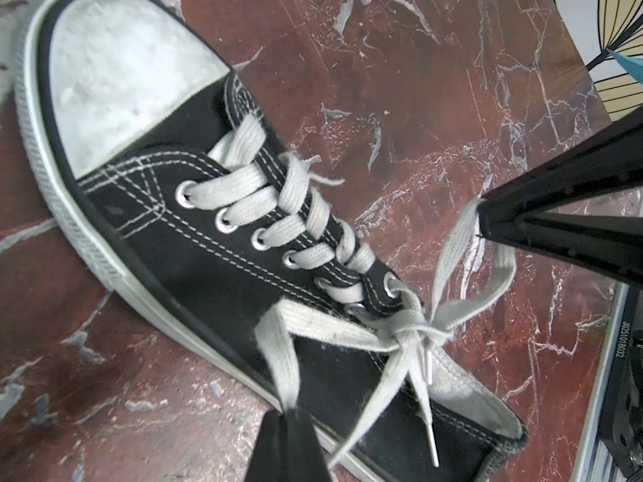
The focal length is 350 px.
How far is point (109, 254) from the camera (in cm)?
12.2
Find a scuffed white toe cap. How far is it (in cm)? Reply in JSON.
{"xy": [129, 65], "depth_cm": 12.0}
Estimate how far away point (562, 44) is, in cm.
42.7
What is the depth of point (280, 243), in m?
0.139
